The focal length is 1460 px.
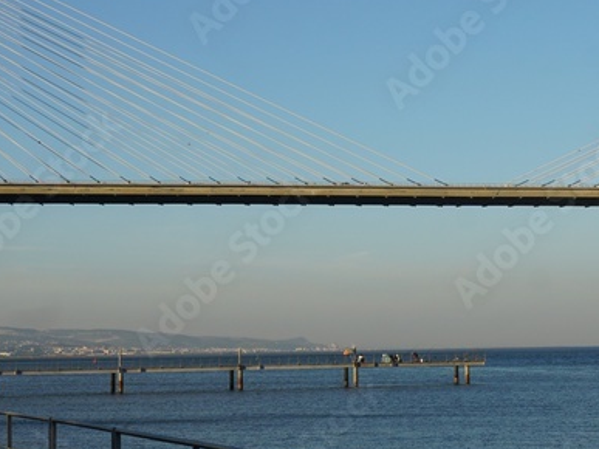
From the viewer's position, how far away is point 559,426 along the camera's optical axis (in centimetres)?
4984

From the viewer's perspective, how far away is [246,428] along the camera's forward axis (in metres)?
54.9

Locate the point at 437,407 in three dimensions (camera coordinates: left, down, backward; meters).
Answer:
(-6.34, 8.42, -67.22)

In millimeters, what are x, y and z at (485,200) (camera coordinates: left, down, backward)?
(-7715, -993, -60413)

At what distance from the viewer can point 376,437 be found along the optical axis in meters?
47.8

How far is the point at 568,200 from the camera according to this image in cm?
6074

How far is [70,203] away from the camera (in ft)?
187

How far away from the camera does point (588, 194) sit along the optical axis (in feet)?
199

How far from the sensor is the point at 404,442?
45.1 m

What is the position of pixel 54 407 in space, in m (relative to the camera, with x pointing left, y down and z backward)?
(12.13, 9.11, -73.71)

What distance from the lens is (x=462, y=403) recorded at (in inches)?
2838

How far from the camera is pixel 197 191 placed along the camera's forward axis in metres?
56.7
